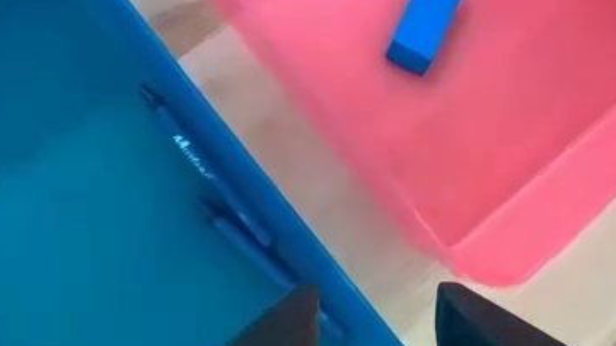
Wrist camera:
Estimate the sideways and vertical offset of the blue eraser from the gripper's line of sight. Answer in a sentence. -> You point straight at the blue eraser after moving 3.2 centimetres right and 6.0 centimetres up.
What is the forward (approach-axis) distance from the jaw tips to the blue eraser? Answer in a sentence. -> The fingertips would draw level with the blue eraser after a forward move of 17.0 centimetres.
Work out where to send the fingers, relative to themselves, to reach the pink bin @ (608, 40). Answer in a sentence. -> The end effector reaches the pink bin @ (608, 40) with its fingertips after moving 12.2 centimetres right, 4.4 centimetres up and 18.6 centimetres forward.
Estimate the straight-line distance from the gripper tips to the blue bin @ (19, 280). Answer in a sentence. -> The gap from the gripper tips to the blue bin @ (19, 280) is around 18.4 centimetres.
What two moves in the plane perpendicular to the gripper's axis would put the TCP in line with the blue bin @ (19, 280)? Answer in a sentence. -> In the tool frame, pointing the fingers straight at the blue bin @ (19, 280) calls for a shift of 14.1 centimetres left and 4.8 centimetres down.
